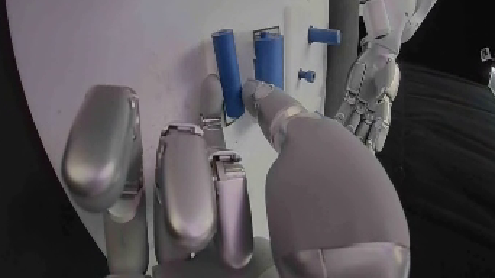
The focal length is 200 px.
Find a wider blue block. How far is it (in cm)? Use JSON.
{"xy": [268, 52], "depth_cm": 16.1}
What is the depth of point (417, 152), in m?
1.035
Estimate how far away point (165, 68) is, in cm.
12.3
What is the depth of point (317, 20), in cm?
29.2
